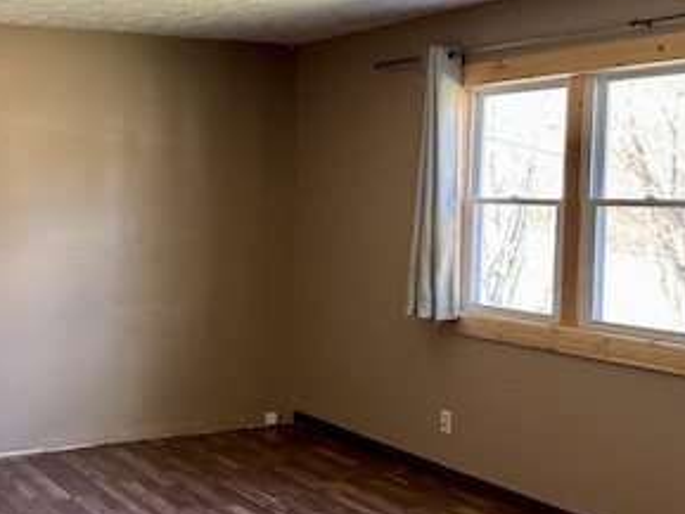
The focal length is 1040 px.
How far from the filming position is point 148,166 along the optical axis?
19.6ft

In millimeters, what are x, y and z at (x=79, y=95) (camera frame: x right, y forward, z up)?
(-1462, 5706, 896)

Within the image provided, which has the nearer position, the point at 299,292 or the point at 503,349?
the point at 503,349

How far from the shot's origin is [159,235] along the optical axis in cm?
605

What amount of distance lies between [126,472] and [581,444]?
2.30 metres

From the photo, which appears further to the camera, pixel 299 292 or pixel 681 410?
pixel 299 292

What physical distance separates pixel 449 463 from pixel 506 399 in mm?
556

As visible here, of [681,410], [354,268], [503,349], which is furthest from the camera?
[354,268]

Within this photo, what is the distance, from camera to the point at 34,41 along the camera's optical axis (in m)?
5.54

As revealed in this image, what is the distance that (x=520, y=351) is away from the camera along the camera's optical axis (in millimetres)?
4959

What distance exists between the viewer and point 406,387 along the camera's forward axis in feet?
18.5

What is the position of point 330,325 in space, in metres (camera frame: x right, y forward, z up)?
(-0.08, 6.22, -0.41)

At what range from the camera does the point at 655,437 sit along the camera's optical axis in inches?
170

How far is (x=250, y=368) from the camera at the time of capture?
6430mm

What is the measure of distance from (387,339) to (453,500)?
105 cm

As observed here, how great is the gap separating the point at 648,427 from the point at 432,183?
5.05 ft

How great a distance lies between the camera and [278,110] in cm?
642

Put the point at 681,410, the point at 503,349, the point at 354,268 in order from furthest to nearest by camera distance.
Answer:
the point at 354,268 > the point at 503,349 > the point at 681,410

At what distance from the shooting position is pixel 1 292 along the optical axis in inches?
217

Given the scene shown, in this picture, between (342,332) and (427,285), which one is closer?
(427,285)

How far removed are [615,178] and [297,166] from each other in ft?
7.79

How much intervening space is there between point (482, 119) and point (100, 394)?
2608 mm

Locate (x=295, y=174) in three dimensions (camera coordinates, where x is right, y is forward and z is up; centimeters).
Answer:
(-30, 649, 51)
